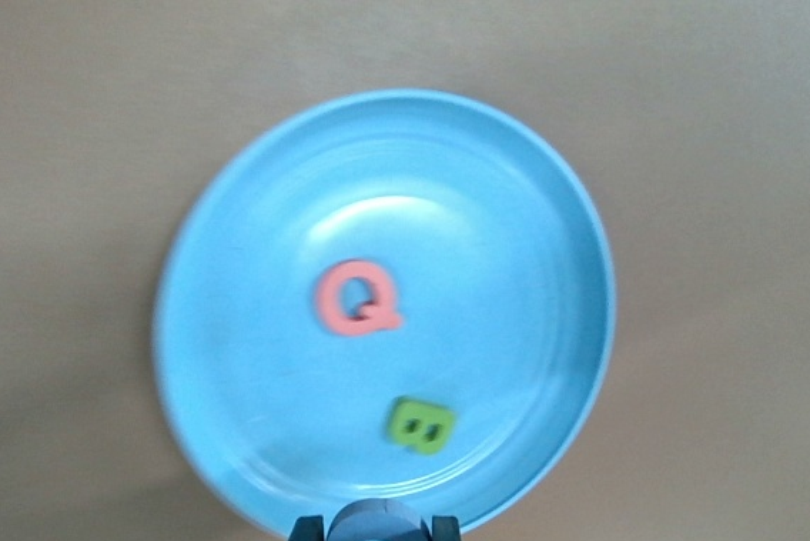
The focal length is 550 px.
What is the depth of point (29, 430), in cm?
21.6
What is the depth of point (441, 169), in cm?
23.3
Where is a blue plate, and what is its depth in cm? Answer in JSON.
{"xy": [419, 189], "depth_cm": 23.4}
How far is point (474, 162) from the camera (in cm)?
23.4
